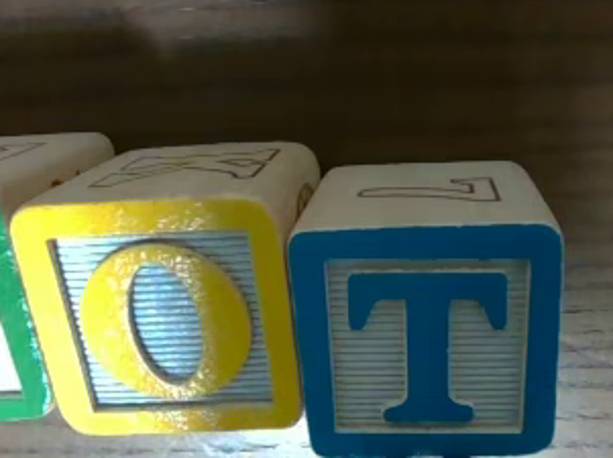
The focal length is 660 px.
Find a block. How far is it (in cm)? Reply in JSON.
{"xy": [424, 255], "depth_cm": 7.2}
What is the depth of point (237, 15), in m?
0.092
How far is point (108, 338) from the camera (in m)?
0.076
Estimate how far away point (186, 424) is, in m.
0.079
